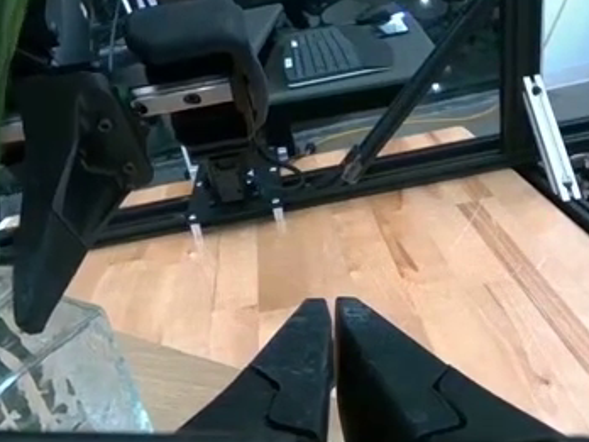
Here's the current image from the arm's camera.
What's the distance from my viewpoint to the surface at <220, 38>? In m, please.
0.204
From where the camera is, is the surface at <241, 178> the more distant one compared to the surface at <56, 251>? Yes or no?
yes
What distance separates the surface at <112, 144> from the camera? In m, please.
0.192
Checking: how far is the surface at <173, 361> from my camera right now? In m, please.
0.479
From the camera's point of view, which is nearer: the surface at <291, 204> or the surface at <80, 148>?
surface at <80, 148>
Next, the distance between the surface at <241, 178> and the surface at <291, 204>. In m, please.
0.072
